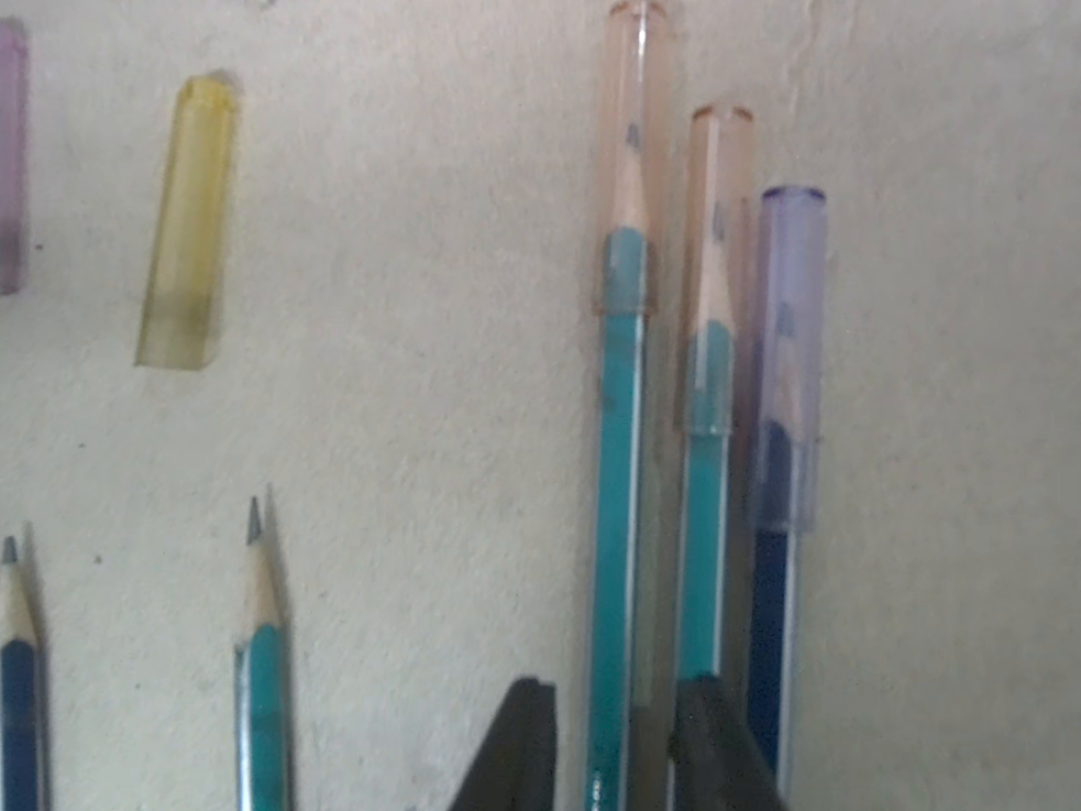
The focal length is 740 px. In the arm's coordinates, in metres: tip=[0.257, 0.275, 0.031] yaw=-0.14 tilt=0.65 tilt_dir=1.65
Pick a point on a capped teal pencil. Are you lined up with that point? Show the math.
Capped teal pencil: pixel (616, 513)
Where the gripper would land if it went straight down: (636, 696)
Error right in the image ≈ -0.003 m
Error up in the image ≈ 0.025 m
Image right, in the arm's axes = (cos(yaw), sin(yaw)) = (cos(-0.14), sin(-0.14)) = (0.990, -0.140)
Image up, in the arm's axes = (-sin(yaw), cos(yaw)) = (0.140, 0.990)
Move = error right × image right + error up × image up = -0.003 × (0.990, -0.140) + 0.025 × (0.140, 0.990) = (0.001, 0.025) m
Target = tip + move = (0.257, 0.275) + (0.001, 0.025) = (0.258, 0.300) m
Distance to move = √(0.001² + 0.025²) = 0.025 m
Lined up (within 0.02 m)? 0.025 ≥ 0.02, so no
